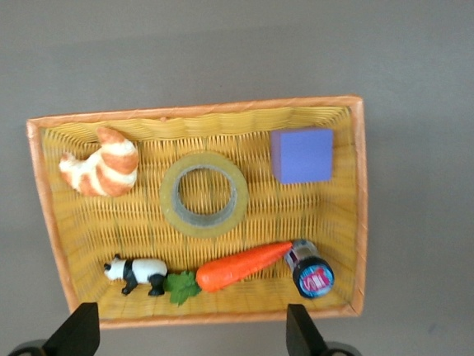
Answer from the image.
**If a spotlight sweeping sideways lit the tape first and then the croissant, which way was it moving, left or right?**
Left.

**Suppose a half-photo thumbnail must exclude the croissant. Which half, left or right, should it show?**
Right.

